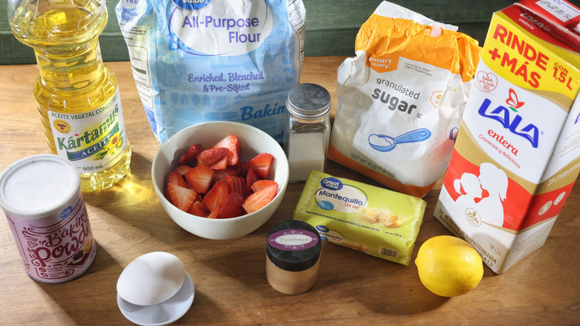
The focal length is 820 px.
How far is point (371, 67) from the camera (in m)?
0.799
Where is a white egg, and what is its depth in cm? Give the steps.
Location: (151, 278)
Endpoints: (117, 292), (183, 266)
Apparent span = √((183 - 117)² + (292 - 266)²) = 71 px
Physical span ≈ 6.1 cm
Depth = focal length · physical span / apparent span = 820 · 6.1 / 71 = 70.5 cm
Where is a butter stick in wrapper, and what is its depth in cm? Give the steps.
Location: (362, 216)
Endpoints: (301, 196), (416, 234)
Apparent span = √((416 - 301)² + (234 - 196)²) = 121 px
Physical span ≈ 11.3 cm
Depth = focal length · physical span / apparent span = 820 · 11.3 / 121 = 76.6 cm
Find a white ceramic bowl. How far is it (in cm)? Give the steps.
Location: (247, 152)
Endpoints: (151, 173), (286, 178)
Apparent span = √((286 - 151)² + (178 - 173)²) = 135 px
Physical span ≈ 13.1 cm
Depth = focal length · physical span / apparent span = 820 · 13.1 / 135 = 79.6 cm
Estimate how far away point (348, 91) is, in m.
0.823
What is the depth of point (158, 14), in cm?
78.2
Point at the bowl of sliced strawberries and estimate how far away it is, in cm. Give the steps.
Location: (221, 178)
Endpoints: (152, 179), (288, 176)
Apparent span = √((288 - 152)² + (179 - 176)²) = 136 px
Physical span ≈ 12.9 cm
Depth = focal length · physical span / apparent span = 820 · 12.9 / 136 = 77.8 cm
